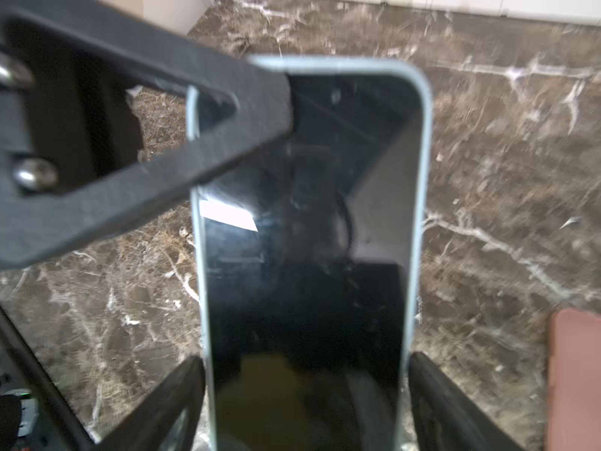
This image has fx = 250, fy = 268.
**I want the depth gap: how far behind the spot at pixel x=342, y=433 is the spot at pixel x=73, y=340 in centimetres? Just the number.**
24.9

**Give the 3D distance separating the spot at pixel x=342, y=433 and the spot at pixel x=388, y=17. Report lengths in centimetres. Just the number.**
52.3

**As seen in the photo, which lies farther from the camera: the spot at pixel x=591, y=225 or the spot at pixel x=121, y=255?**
spot at pixel x=121, y=255

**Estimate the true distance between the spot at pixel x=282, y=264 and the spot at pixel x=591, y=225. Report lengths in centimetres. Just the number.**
33.1

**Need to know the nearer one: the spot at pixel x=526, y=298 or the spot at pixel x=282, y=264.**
spot at pixel x=282, y=264

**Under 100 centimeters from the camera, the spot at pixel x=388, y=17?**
Yes

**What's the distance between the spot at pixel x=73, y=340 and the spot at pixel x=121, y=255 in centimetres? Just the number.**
11.6

